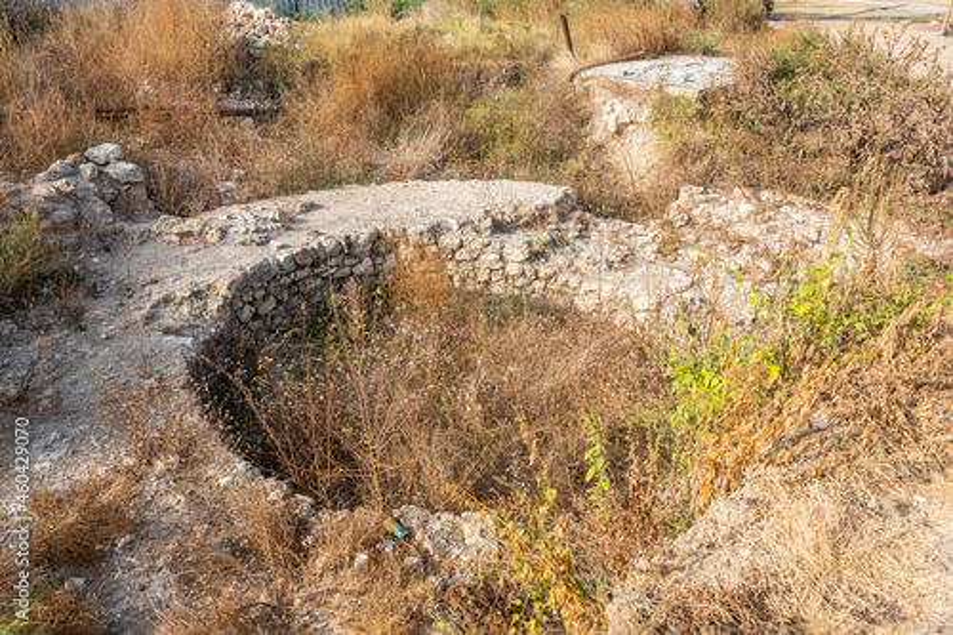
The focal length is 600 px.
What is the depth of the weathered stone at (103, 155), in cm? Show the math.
Edges: (87, 159), (121, 148)
Physical span ≈ 36.3 cm
Span in the image = √((121 - 87)² + (159 - 148)²) = 36 px
Distance = focal length × physical span / span in the image = 600 × 36.3 / 36 = 605.0 cm
